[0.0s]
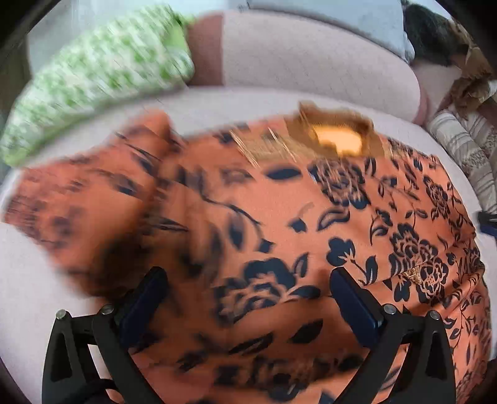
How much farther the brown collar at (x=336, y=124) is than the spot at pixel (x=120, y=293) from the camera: 12.8 centimetres.
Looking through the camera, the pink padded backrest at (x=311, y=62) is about 31.8 centimetres away.
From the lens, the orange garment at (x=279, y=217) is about 14.0 centimetres away.
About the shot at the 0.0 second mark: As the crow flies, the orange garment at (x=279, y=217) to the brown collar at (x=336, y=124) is 18.3 centimetres.
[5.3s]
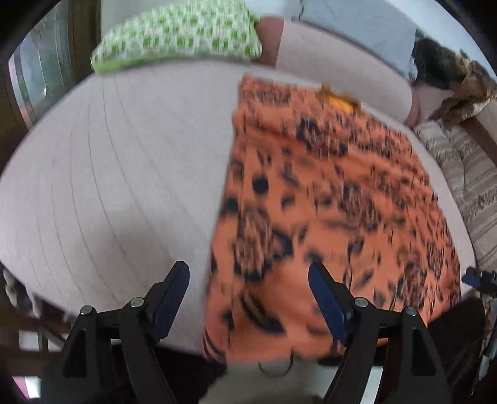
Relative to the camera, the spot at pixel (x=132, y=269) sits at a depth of 12.6 centimetres.
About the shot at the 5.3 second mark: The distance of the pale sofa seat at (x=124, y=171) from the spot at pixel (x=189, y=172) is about 7.4 centimetres.
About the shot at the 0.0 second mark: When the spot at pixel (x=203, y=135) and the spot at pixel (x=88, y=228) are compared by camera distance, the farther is the spot at pixel (x=203, y=135).
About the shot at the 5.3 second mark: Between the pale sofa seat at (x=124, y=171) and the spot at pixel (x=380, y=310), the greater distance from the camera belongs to the pale sofa seat at (x=124, y=171).
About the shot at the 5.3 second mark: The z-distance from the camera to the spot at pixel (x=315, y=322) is 12.9 centimetres.
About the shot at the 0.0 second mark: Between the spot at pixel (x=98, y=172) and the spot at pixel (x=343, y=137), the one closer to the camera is the spot at pixel (x=98, y=172).
